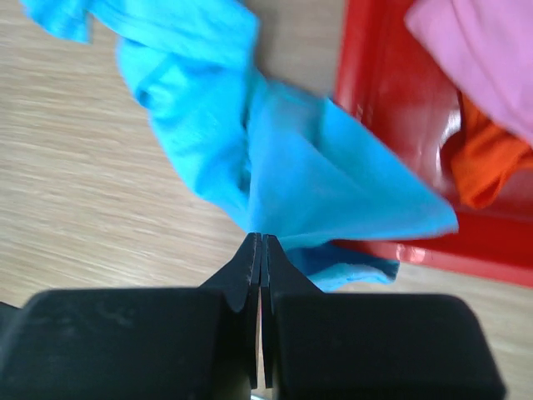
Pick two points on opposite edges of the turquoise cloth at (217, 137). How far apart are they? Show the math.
Actual span ≈ 11.8 cm
Endpoints: (180, 176), (273, 80)
Span in the image = √((273 - 180)² + (176 - 80)²) = 134 px
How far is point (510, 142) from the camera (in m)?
0.212
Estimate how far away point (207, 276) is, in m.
0.381
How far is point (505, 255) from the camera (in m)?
0.209
